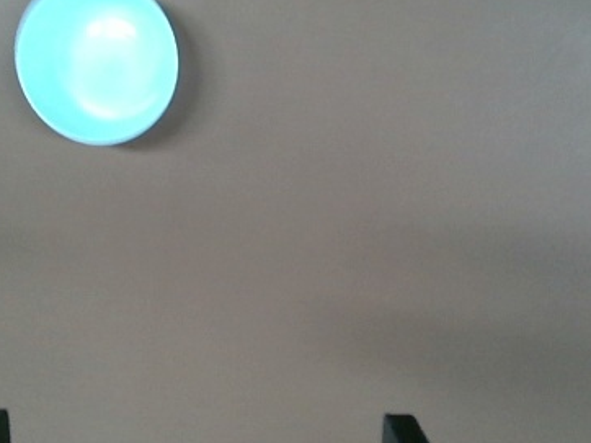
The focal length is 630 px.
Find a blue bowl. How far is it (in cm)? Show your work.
Location: (97, 51)
Endpoints: (15, 58), (177, 58)
Apparent size = 177 - 15 = 162 px
Actual size ~ 11.9 cm
Depth = focal length * actual size / apparent size = 630 * 11.9 / 162 = 46.3 cm
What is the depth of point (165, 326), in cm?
53.6
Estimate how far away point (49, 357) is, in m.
0.548
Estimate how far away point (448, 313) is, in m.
0.520
